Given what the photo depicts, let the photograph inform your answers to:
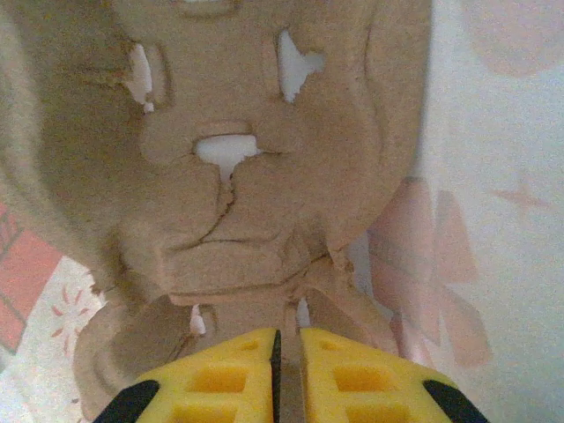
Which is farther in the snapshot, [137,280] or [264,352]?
[137,280]

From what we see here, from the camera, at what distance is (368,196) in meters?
0.10

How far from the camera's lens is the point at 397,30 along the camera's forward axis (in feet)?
0.26

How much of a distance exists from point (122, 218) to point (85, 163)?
0.060 ft

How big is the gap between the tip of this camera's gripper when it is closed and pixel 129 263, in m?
0.05

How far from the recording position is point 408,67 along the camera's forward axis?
0.271 feet

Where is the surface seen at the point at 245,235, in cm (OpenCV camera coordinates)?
(-1.1, 0.6, 10.3)

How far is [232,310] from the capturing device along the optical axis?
0.16 metres

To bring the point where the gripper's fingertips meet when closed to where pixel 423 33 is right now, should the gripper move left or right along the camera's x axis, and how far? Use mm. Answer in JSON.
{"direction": "right", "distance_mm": 31}

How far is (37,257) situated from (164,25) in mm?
105

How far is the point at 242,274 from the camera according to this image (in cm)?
10.3

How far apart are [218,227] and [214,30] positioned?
2.52 inches

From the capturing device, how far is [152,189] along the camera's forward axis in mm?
112

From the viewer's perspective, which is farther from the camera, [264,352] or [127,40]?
[127,40]

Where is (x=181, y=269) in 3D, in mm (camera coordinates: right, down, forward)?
(-29, 16, 100)

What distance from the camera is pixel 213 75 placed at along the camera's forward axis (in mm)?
116

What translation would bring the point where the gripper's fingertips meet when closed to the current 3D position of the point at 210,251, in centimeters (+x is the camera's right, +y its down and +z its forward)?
(-2.3, -2.4, 0.8)

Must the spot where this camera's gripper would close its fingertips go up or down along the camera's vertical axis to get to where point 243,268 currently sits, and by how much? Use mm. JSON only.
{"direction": "up", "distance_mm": 19}

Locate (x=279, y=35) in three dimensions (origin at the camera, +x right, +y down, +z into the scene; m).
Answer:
(-0.001, -0.059, 0.113)

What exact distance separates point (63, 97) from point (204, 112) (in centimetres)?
4.5

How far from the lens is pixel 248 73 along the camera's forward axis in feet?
0.38

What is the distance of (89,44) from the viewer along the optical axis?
92mm

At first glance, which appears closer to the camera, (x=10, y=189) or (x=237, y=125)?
(x=10, y=189)

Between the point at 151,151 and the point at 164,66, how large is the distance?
29 mm

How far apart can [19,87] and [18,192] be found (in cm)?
2.4
